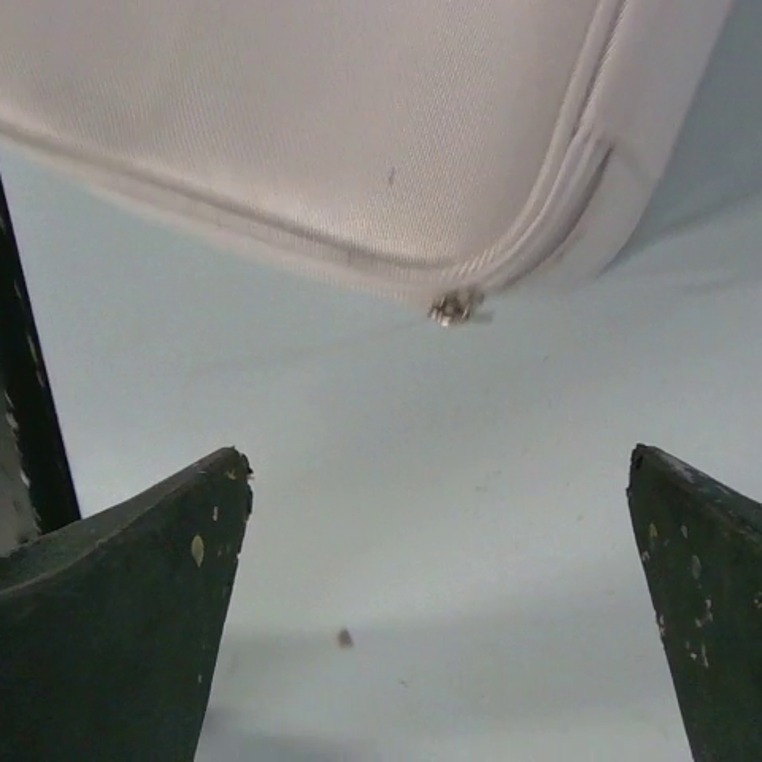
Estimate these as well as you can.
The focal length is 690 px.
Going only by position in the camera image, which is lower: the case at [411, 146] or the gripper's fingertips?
The gripper's fingertips.
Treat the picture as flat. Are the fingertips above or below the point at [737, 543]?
Above.
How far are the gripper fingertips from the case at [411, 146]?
7.9 cm.
